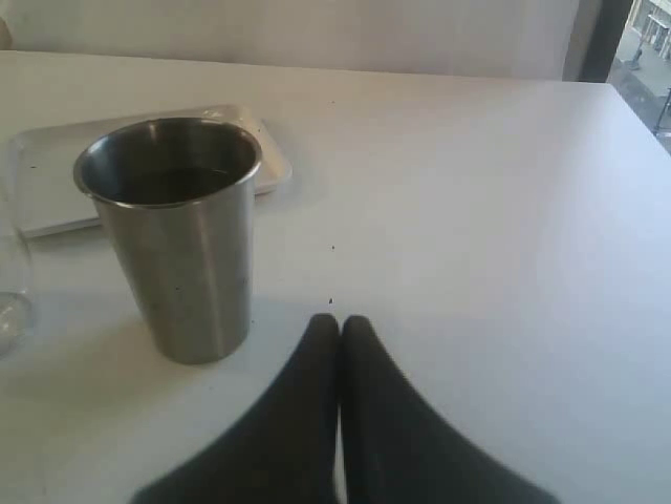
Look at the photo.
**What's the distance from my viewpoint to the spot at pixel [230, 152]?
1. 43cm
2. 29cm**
2. 29cm

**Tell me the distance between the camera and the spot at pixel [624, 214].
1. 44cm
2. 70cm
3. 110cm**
1. 44cm

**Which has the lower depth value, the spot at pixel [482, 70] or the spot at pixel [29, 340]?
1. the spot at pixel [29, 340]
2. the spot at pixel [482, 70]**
1. the spot at pixel [29, 340]

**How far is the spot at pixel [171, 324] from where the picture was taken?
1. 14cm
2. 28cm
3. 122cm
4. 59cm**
2. 28cm

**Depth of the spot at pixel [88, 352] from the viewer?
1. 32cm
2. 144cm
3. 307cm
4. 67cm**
1. 32cm

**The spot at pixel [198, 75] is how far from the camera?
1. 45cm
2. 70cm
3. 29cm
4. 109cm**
2. 70cm

